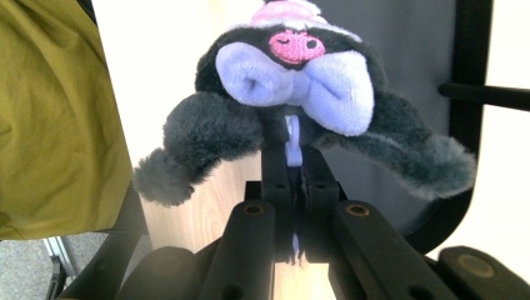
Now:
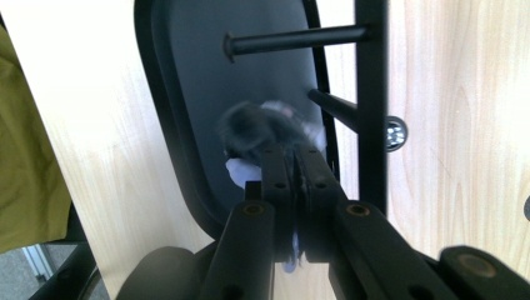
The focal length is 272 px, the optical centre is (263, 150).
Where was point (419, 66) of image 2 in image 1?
out of view
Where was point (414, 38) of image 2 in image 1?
out of view
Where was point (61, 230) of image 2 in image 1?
[111, 220]
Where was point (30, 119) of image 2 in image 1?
[94, 97]
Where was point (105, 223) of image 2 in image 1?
[173, 219]
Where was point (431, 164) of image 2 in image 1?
out of view
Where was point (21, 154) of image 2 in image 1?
[83, 136]
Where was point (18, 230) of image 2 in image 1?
[66, 217]
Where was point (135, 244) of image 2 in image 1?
[204, 245]
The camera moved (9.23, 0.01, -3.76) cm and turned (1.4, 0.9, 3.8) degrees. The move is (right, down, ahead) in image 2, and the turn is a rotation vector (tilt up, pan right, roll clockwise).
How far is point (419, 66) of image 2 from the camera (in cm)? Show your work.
Match in image 1: out of view, so can't triangulate
Depth by eye ≈ 25.0 cm
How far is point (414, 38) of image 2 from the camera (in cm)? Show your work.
Match in image 1: out of view, so can't triangulate
Depth by eye ≈ 24.3 cm
